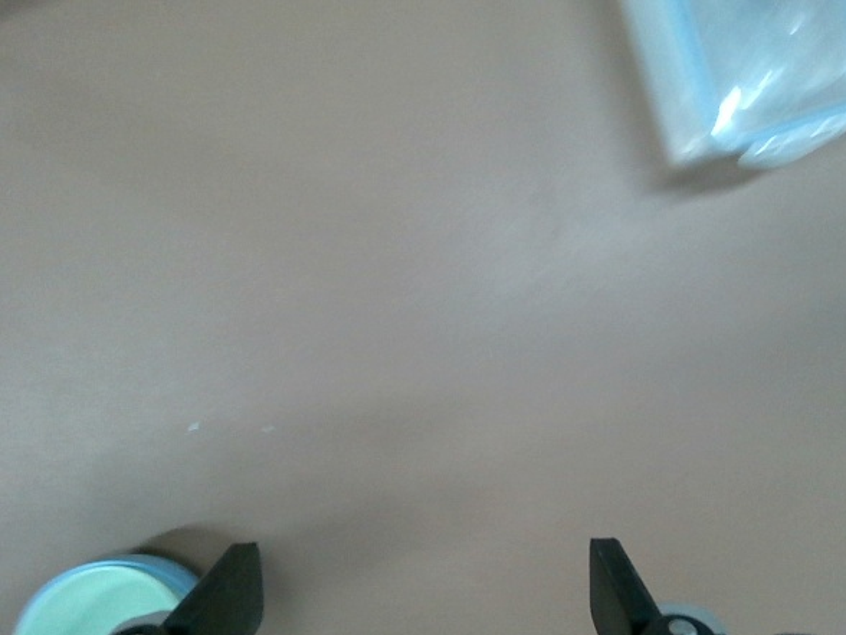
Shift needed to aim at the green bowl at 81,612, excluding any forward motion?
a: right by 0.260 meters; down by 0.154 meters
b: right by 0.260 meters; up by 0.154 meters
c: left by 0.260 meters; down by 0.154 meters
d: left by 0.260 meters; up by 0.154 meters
c
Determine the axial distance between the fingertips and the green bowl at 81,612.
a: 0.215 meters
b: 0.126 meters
a
